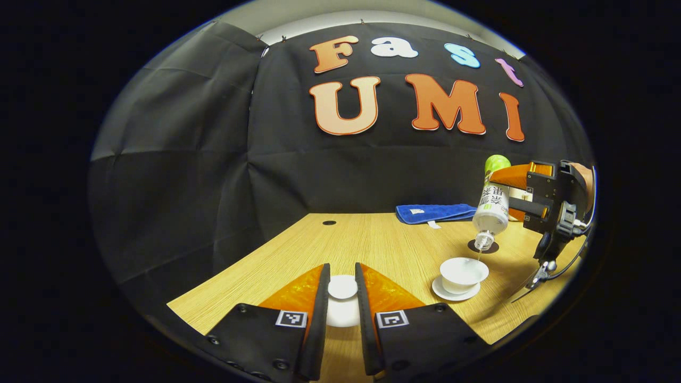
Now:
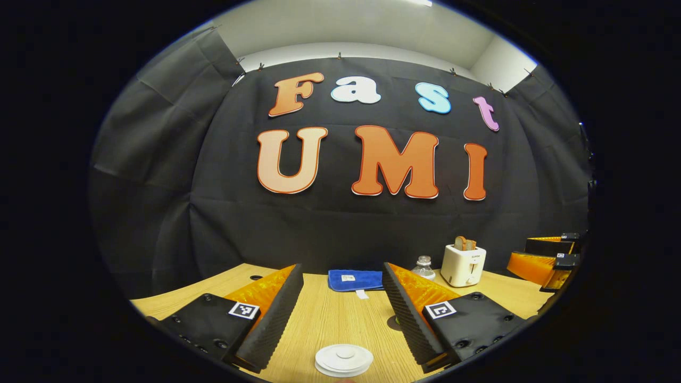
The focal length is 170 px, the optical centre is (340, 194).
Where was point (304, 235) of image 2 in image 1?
[372, 174]
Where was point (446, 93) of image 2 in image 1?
[471, 53]
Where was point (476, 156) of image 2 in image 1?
[511, 103]
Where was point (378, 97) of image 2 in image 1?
[415, 52]
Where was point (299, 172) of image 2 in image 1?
[360, 114]
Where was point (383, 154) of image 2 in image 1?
[434, 96]
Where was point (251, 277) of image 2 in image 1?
[324, 223]
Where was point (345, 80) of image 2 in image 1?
[379, 40]
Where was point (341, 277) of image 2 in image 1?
[411, 211]
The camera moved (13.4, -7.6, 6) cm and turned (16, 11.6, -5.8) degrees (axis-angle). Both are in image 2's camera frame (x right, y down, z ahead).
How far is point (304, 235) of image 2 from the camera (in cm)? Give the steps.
Match in image 1: (372, 174)
Lens distortion: too large to triangulate
Depth ≈ 65.2 cm
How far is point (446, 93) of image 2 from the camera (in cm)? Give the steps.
Match in image 1: (471, 53)
Lens distortion: too large to triangulate
Depth ≈ 65.3 cm
